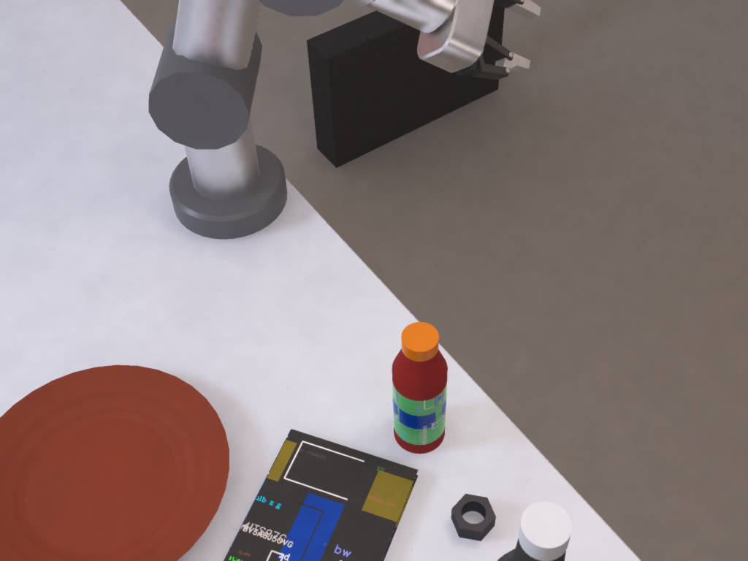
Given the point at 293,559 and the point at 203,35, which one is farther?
the point at 203,35

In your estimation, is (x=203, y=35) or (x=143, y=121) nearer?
(x=203, y=35)

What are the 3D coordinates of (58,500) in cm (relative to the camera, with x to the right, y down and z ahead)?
(-27.3, 19.0, 86.1)

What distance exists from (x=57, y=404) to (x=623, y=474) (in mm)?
1040

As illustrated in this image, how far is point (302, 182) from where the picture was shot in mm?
2131

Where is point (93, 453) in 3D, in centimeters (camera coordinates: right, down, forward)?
(-25.1, 15.4, 89.1)

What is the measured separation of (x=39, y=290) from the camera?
1.024 meters

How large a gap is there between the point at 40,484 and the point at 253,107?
1.538m

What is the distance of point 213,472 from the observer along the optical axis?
0.861 m

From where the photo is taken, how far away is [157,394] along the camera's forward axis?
0.918m

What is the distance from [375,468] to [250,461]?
0.113 metres

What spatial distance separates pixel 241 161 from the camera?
1021mm

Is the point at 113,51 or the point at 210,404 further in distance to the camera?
the point at 113,51

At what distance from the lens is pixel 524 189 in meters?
2.096

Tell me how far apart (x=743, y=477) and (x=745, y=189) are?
0.692 metres

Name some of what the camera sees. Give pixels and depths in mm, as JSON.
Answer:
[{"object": "plate", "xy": [109, 468], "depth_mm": 880}]

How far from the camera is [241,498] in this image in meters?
0.861

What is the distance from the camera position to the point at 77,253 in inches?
41.57
